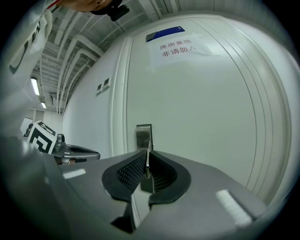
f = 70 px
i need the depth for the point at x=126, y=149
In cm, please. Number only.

31.9

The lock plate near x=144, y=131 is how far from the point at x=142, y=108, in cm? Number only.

9.8

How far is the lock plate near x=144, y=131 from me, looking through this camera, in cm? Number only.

27.7

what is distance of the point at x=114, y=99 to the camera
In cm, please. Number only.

36.7

